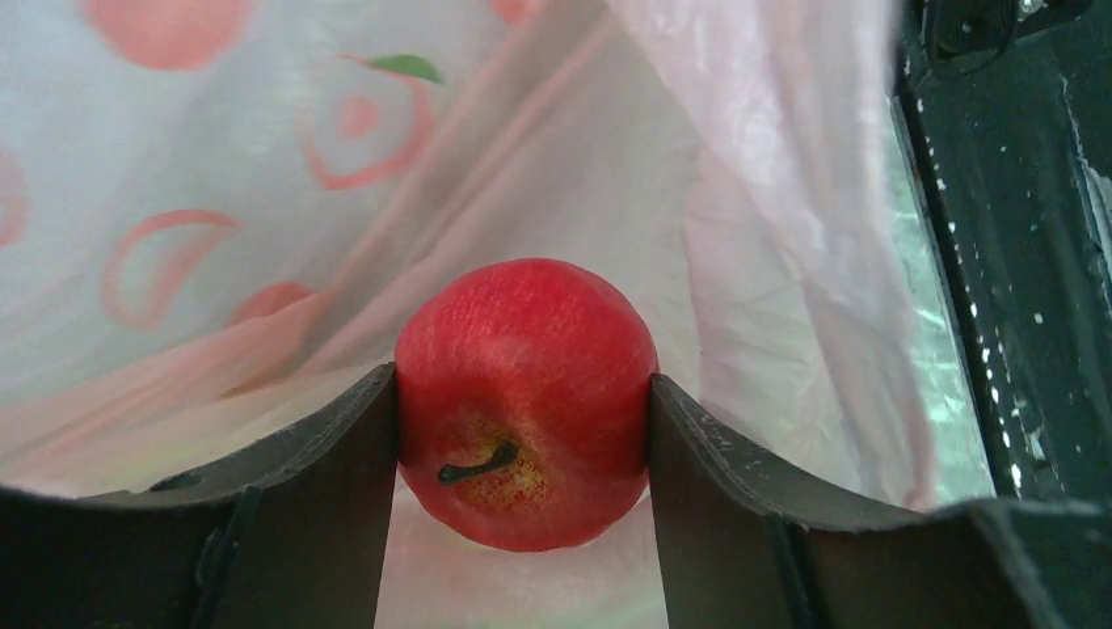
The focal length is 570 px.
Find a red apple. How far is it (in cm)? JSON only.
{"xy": [526, 353], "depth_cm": 12.2}
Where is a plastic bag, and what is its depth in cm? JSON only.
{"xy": [279, 157], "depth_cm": 27.9}
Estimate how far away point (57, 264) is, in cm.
28.6
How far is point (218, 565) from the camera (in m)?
0.062
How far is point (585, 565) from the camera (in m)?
0.281
